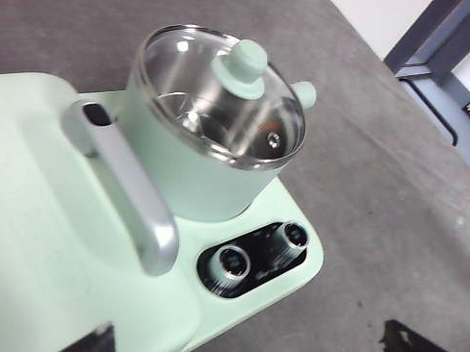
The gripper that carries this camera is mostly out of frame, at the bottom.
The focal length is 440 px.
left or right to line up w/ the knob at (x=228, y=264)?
left

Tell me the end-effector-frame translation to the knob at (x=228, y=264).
0.7 inches to the left / 3.3 inches down / 9.0 inches forward

